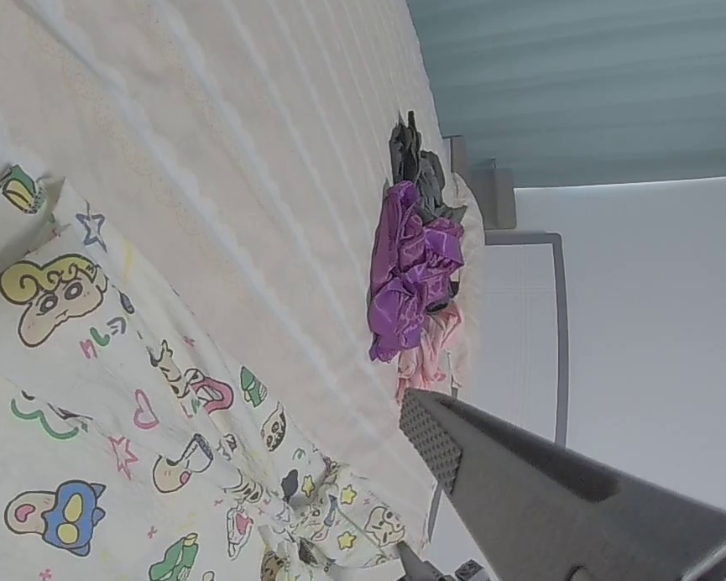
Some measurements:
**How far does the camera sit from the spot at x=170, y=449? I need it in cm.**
22.1 cm.

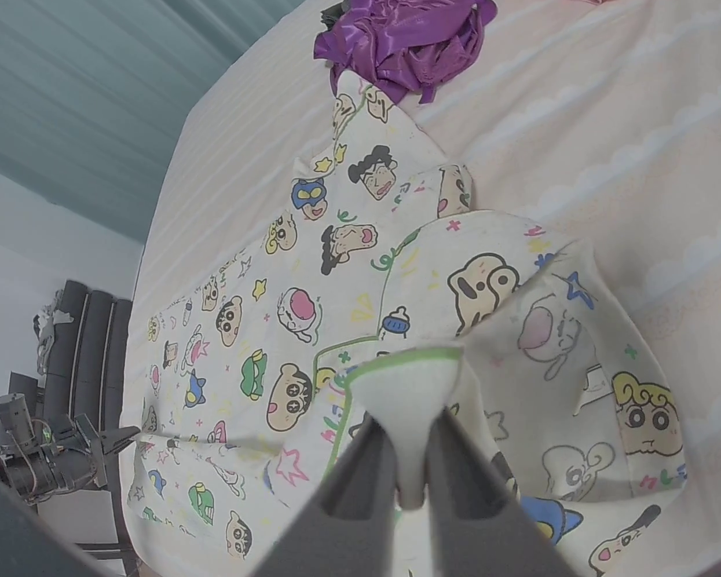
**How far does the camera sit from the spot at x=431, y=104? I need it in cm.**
25.3 cm.

